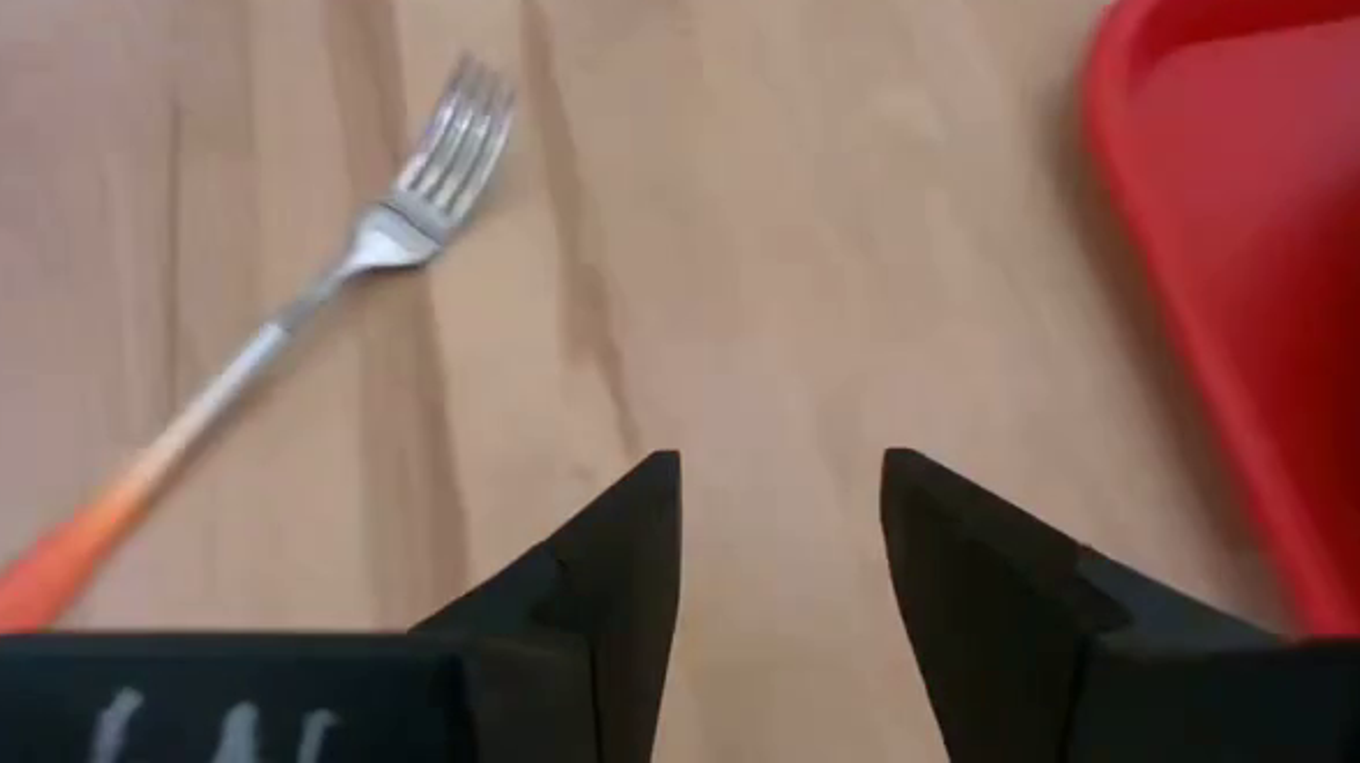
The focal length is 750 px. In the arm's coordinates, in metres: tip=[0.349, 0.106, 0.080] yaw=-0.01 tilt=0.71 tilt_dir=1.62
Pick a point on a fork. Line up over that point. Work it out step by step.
Fork: pixel (408, 227)
Spot straight below the gripper: (765, 539)
Gap right in the picture ≈ -0.105 m
Gap up in the picture ≈ 0.090 m
Picture right, in the arm's axes = (cos(yaw), sin(yaw)) = (cos(-0.01), sin(-0.01)) = (1.000, -0.010)
Picture up, in the arm's axes = (-sin(yaw), cos(yaw)) = (0.010, 1.000)
Move = gap right × picture right + gap up × picture up = -0.105 × (1.000, -0.010) + 0.090 × (0.010, 1.000) = (-0.104, 0.091) m
New position = tip + move = (0.349, 0.106) + (-0.104, 0.091) = (0.245, 0.197) m
Distance to move = √((-0.104)² + 0.091²) = 0.138 m
Lined up already (within 0.02 m)? 0.138 ≥ 0.02, so no
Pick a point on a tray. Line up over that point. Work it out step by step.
Tray: pixel (1266, 77)
Spot straight below the gripper: (765, 539)
Gap right in the picture ≈ 0.167 m
Gap up in the picture ≈ 0.147 m
Picture right, in the arm's axes = (cos(yaw), sin(yaw)) = (cos(-0.01), sin(-0.01)) = (1.000, -0.010)
Picture up, in the arm's axes = (-sin(yaw), cos(yaw)) = (0.010, 1.000)
Move = gap right × picture right + gap up × picture up = 0.167 × (1.000, -0.010) + 0.147 × (0.010, 1.000) = (0.168, 0.145) m
New position = tip + move = (0.349, 0.106) + (0.168, 0.145) = (0.517, 0.251) m
Distance to move = √(0.168² + 0.145²) = 0.222 m
Lined up already (within 0.02 m)? 0.222 ≥ 0.02, so no
